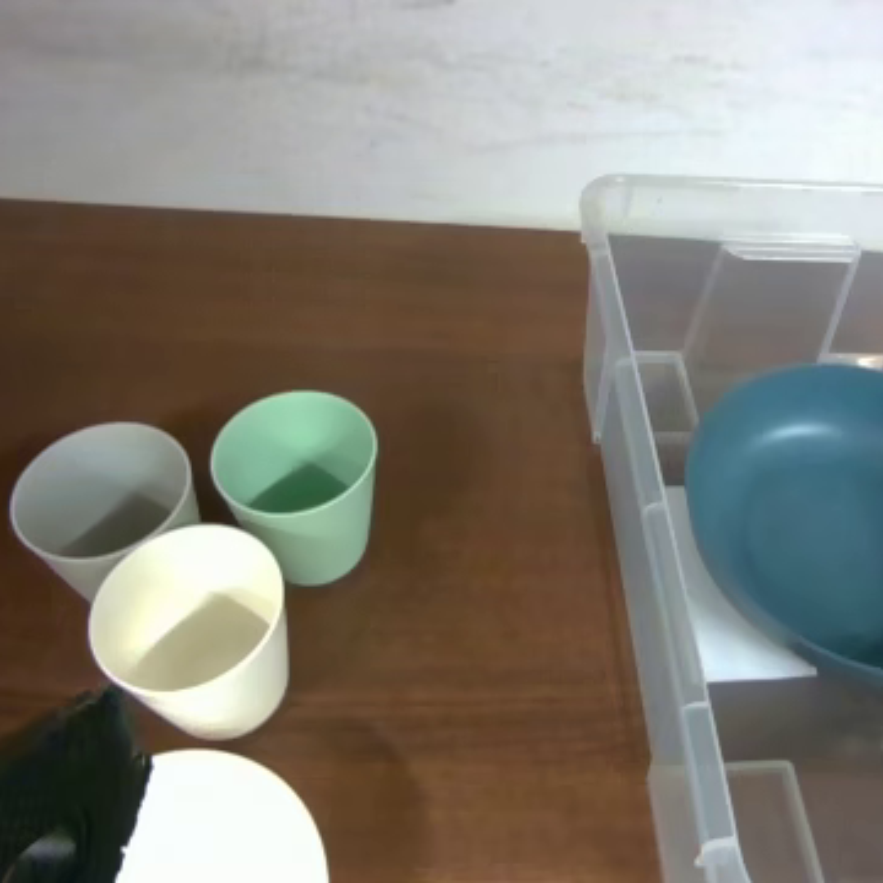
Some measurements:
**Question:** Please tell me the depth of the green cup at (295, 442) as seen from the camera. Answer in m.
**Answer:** approx. 0.419 metres

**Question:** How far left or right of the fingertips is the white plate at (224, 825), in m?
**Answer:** left: 0.126 metres

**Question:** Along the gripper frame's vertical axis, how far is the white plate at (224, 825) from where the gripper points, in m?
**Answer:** down: 0.214 metres

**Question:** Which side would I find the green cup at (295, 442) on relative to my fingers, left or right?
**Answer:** left

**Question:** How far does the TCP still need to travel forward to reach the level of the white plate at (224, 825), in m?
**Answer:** approx. 0.154 metres

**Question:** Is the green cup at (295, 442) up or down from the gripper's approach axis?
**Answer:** down

